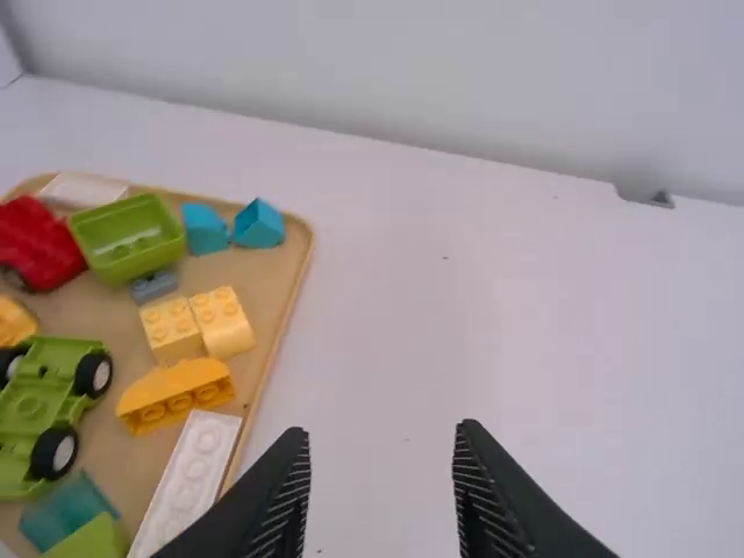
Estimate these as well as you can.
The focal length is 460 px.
(1) Closer to the gripper's fingertips: the blue block at (259, 223) or the tan tray at (124, 465)?
Solution: The tan tray
(2) Does the light yellow block at (228, 336) need moving right or left to be centred horizontally in the frame?
Solution: Right
(3) Down or up in the picture: which way must the light yellow block at (228, 336) go to end up at the tan tray at (124, 465)?
Solution: Down
